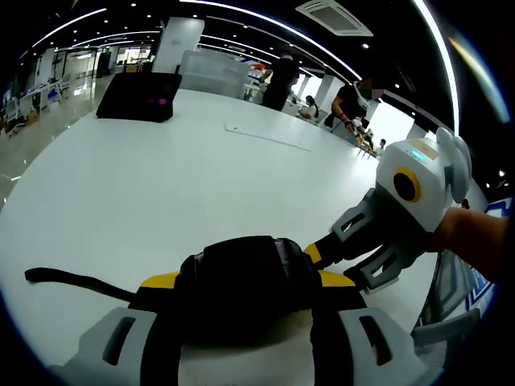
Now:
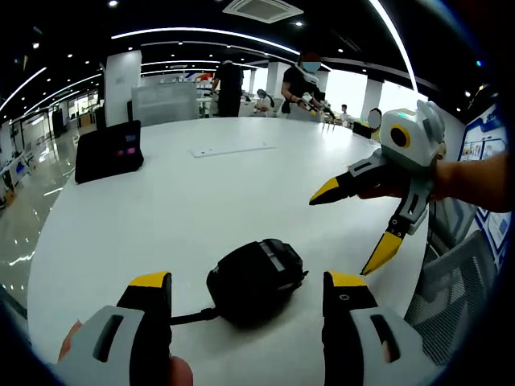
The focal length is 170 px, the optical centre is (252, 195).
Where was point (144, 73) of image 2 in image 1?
[202, 44]
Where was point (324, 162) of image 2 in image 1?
[351, 184]
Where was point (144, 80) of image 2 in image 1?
[200, 50]
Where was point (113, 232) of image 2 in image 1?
[110, 171]
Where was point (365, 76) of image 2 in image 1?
[412, 120]
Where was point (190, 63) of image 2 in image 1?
[249, 49]
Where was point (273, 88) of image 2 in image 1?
[321, 99]
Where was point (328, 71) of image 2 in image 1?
[379, 102]
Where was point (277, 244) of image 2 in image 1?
[294, 248]
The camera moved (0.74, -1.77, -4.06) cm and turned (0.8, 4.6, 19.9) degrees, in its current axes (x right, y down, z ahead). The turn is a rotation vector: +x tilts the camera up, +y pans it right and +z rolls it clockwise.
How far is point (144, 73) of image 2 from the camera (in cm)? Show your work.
Same point in image 1: (202, 44)
Lens distortion: too large to triangulate
Estimated depth ≈ 409.9 cm
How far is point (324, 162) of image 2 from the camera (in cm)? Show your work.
Same point in image 1: (351, 184)
Lens distortion: too large to triangulate
Estimated depth ≈ 56.4 cm
